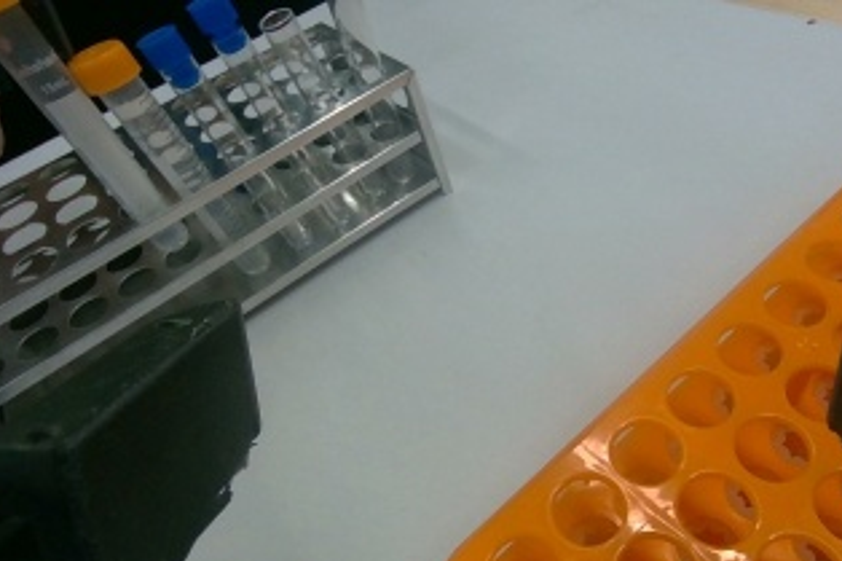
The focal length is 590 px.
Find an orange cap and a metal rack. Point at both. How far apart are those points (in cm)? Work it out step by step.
Orange cap: pixel (105, 68), depth: about 20.8 cm
Metal rack: pixel (52, 275), depth: about 22.6 cm
Gap in the image plane: about 8.0 cm
Depth gap = 22.6 - 20.8 = 1.8 cm
Total distance = sqrt(gap in the image plane^2 + depth gap^2) = sqrt(8.0^2 + 1.8^2) = 8.2 cm
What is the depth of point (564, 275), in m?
0.269
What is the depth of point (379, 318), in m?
0.276
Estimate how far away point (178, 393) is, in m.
0.063
